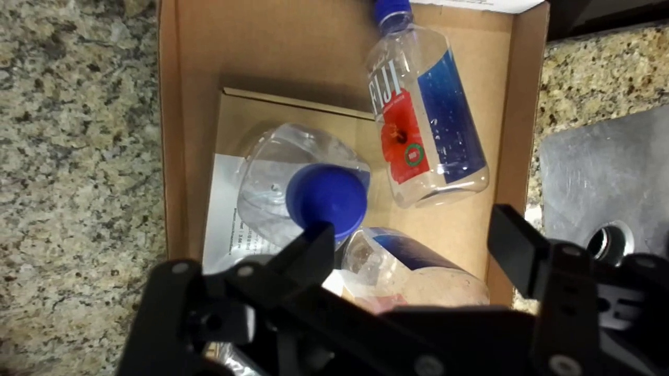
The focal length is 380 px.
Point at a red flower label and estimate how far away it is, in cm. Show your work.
Position in the image: (403, 148)
Edges: (390, 100), (410, 178)
Size in pixels = √((410 - 390)² + (178 - 100)²) = 81 px
Real size ≈ 6.1 cm
Distance = focal length × real size / size in pixels = 380 × 6.1 / 81 = 28.6 cm
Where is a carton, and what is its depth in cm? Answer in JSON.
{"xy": [282, 48], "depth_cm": 33.0}
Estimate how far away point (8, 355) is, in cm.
32.5
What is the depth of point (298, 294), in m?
0.096
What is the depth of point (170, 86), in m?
0.301
